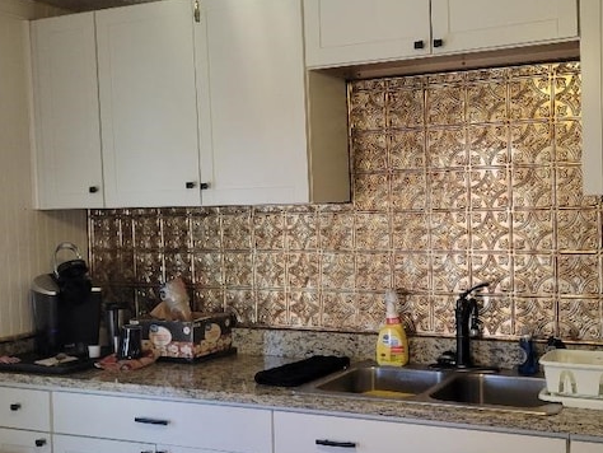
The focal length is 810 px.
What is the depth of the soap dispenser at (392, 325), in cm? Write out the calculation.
Opposite edges: (392, 289), (392, 366)
Real size ~ 27.0 cm
Size in pixels = 366 - 289 = 77 px
Distance = focal length * real size / size in pixels = 810 * 27.0 / 77 = 284.0 cm
